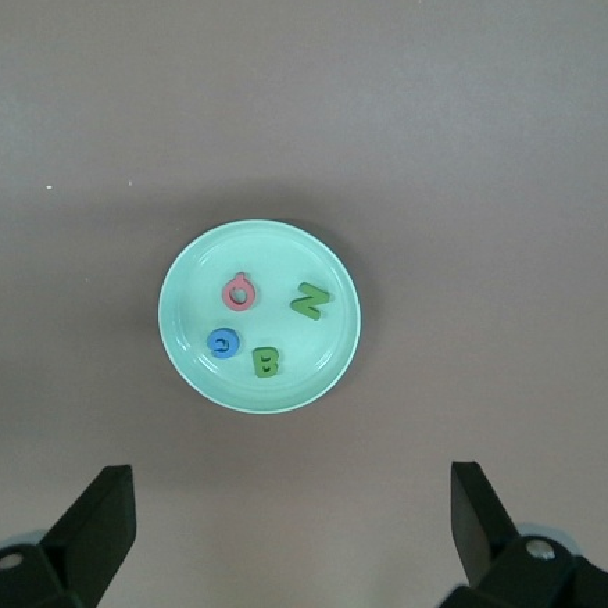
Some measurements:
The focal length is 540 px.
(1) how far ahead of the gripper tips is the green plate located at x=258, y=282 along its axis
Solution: Approximately 0.382 meters.
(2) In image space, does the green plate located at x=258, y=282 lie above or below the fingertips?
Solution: In the picture, the green plate located at x=258, y=282 is above the fingertips.
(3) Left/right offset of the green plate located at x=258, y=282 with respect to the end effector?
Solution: About 0.055 meters left, I think.
